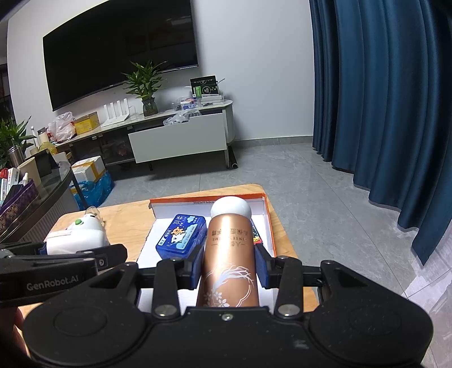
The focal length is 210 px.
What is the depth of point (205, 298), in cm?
10.5
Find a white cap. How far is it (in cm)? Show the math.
Position in the image: (226, 205)
Edge pixels: (211, 206), (250, 208)
Apparent size = √((250 − 211)² + (208 − 206)²) = 39 px
True size ≈ 2.8 cm
Depth = focal length × true size ÷ apparent size = 210 × 2.8 ÷ 39 = 15.1 cm
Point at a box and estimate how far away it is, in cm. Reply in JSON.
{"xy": [87, 123], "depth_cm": 130.8}
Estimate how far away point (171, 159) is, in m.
1.687
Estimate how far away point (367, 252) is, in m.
0.726
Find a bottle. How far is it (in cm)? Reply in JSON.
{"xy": [228, 275], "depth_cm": 11.2}
